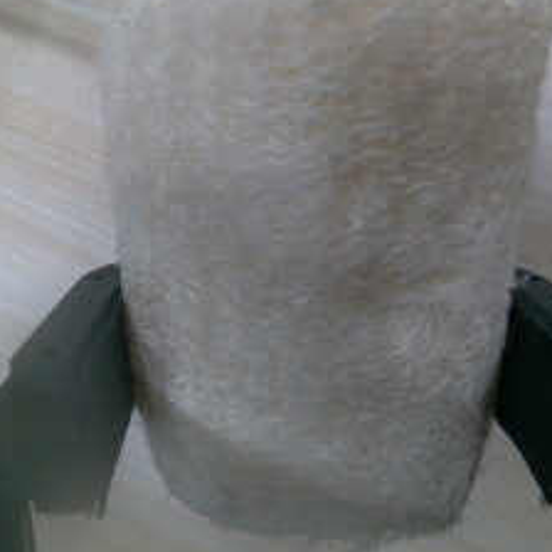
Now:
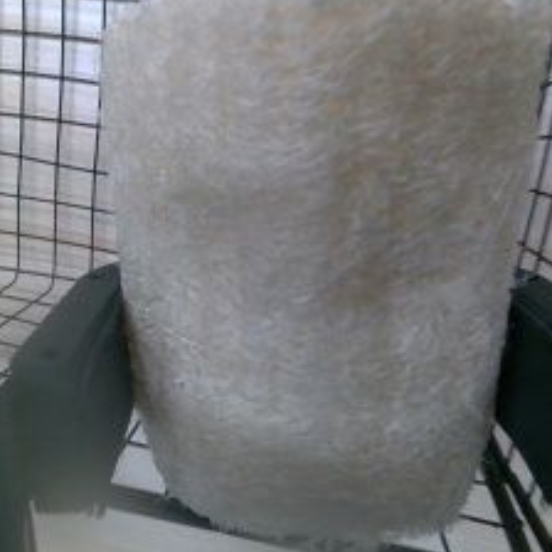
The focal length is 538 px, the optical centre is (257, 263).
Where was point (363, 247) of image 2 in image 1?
moved
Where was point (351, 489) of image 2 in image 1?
moved
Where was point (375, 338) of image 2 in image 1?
moved
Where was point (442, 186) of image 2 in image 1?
moved
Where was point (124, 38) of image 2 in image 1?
moved
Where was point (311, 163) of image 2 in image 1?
moved
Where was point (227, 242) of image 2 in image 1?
moved
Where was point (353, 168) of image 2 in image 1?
moved
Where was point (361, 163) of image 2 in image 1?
moved
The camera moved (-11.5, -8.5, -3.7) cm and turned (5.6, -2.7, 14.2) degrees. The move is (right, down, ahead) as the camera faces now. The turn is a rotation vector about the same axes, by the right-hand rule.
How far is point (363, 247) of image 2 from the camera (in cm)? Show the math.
Match in image 1: it moved, so can't triangulate
Depth ~ 6.2 cm
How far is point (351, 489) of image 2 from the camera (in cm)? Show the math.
Match in image 1: it moved, so can't triangulate
Depth ~ 7.5 cm
